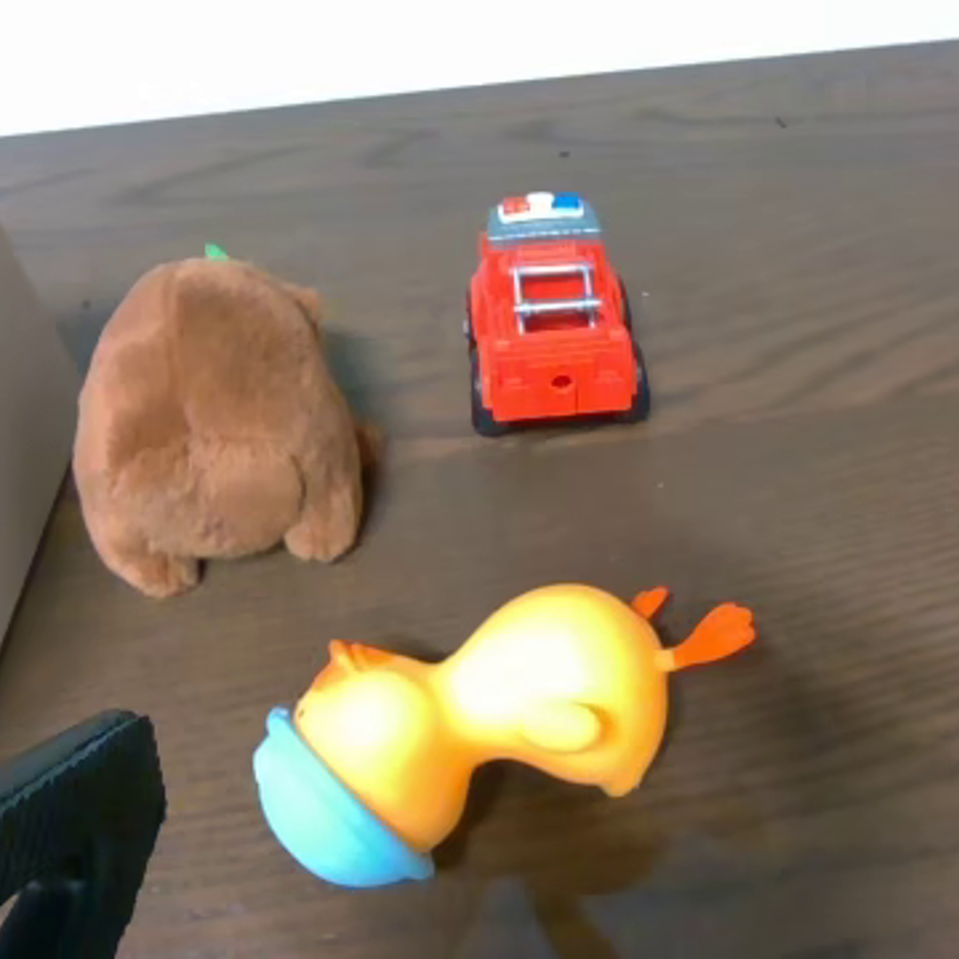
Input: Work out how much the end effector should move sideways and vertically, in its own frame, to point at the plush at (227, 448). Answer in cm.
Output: The sideways and vertical offset from the gripper's axis to the plush at (227, 448) is 9.7 cm to the left and 2.6 cm down.
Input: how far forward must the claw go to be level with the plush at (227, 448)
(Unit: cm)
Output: The forward offset of the plush at (227, 448) from the gripper's fingertips along the approach axis is 15.8 cm.
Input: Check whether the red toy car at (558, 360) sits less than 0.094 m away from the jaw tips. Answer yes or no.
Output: no
